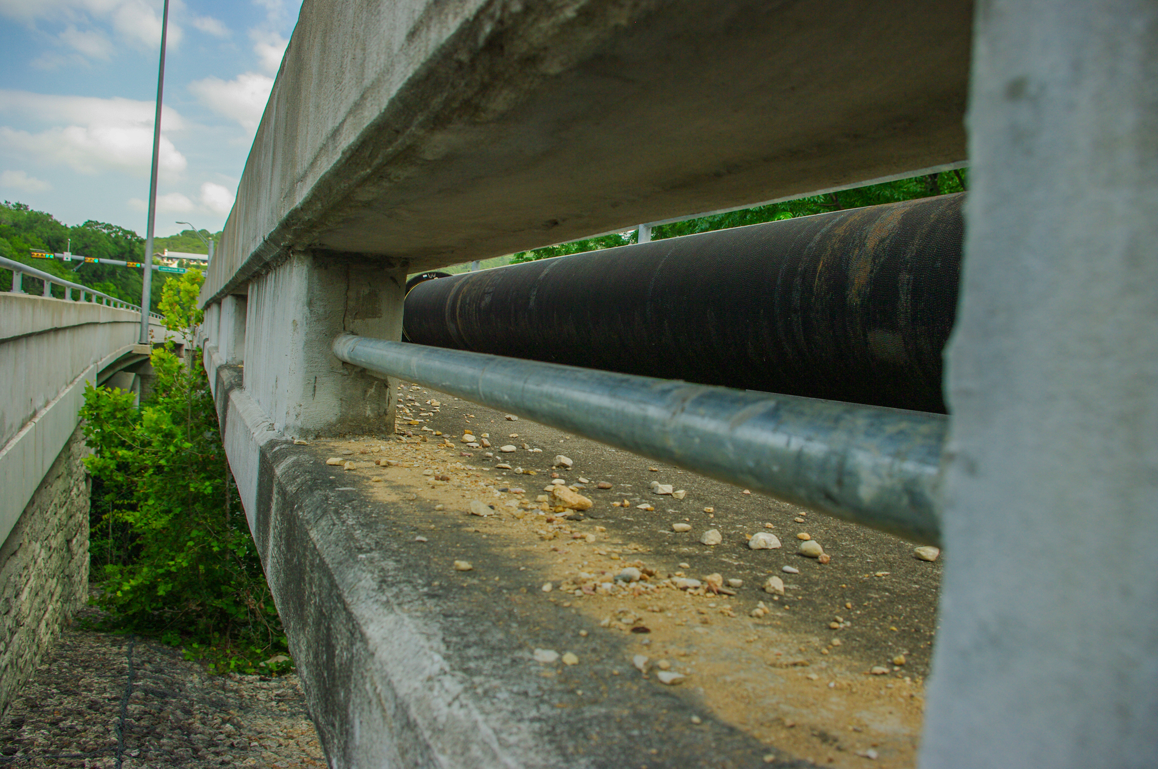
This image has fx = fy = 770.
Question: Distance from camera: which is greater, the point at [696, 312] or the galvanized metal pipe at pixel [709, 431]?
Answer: point at [696, 312]

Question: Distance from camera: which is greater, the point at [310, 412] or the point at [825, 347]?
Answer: point at [310, 412]

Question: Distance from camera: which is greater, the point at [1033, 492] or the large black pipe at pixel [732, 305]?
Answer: large black pipe at pixel [732, 305]

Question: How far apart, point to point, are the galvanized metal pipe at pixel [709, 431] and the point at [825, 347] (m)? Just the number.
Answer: 0.61

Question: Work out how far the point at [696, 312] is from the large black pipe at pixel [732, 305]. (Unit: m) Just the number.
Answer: 0.11

